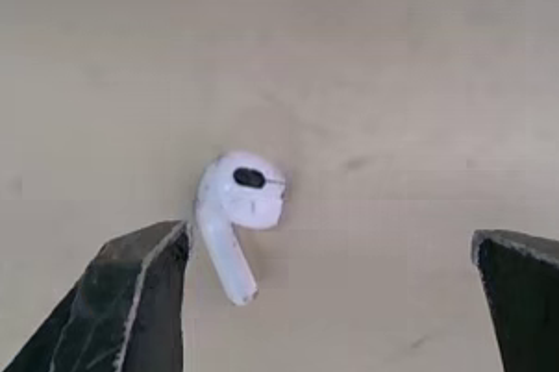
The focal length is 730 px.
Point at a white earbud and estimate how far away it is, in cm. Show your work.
Position in the image: (241, 189)
Edge pixels: (217, 273), (253, 156)
Size in pixels = √((253 − 217)² + (273 − 156)²) = 122 px
True size ≈ 2.4 cm
Distance from the camera = focal length × true size ÷ size in pixels = 730 × 2.4 ÷ 122 = 14.4 cm
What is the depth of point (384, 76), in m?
0.141
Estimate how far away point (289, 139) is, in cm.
14.1
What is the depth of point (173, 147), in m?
0.139
